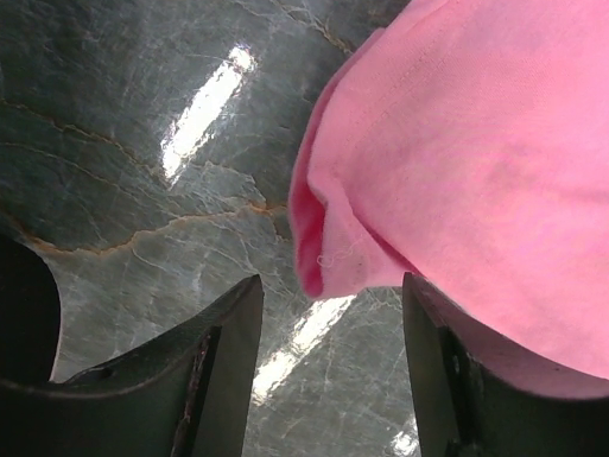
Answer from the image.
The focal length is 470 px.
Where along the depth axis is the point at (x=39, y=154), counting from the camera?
0.170m
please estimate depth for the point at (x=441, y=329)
0.096m
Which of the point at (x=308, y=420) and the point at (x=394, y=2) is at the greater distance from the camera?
the point at (x=308, y=420)
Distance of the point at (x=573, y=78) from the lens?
0.166m
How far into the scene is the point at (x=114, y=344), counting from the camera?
0.190m
